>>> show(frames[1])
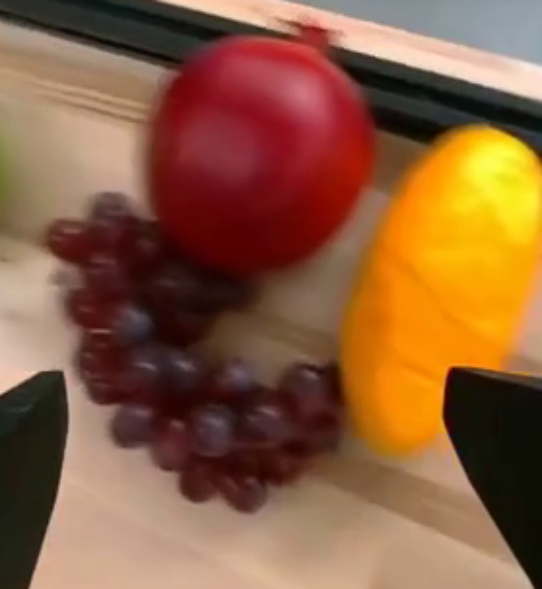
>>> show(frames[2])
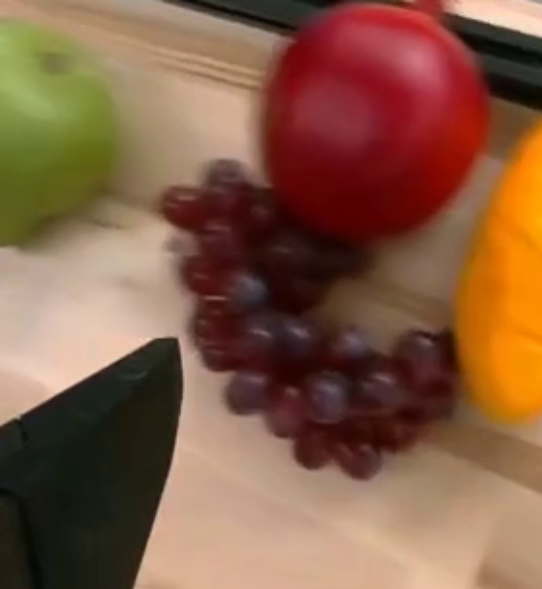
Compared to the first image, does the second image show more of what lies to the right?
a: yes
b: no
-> b
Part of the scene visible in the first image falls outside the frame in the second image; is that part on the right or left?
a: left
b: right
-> b
